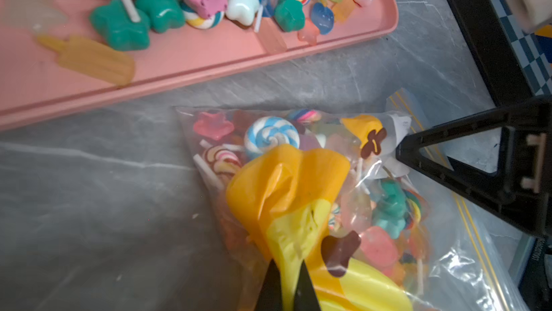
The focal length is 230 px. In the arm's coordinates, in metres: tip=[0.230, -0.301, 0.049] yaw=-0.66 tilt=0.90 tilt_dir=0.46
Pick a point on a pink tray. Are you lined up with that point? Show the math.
Pink tray: at (25, 90)
Going straight down, the gripper lands at: (260, 258)
Offset right in the image ≈ -0.104 m
Offset up in the image ≈ 0.064 m
Image right, in the arm's axes = (cos(yaw), sin(yaw)) = (cos(-0.66), sin(-0.66)) = (0.790, -0.613)
Image up, in the arm's axes = (-sin(yaw), cos(yaw)) = (0.613, 0.790)
Move = offset right × image right + offset up × image up = -0.104 × (0.790, -0.613) + 0.064 × (0.613, 0.790) = (-0.043, 0.114) m
New position = tip + move = (0.230, -0.301) + (-0.043, 0.114) = (0.187, -0.187) m
Length of the move = √((-0.043)² + 0.114²) = 0.122 m
Lined up (within 0.02 m)? 0.122 ≥ 0.02, so no
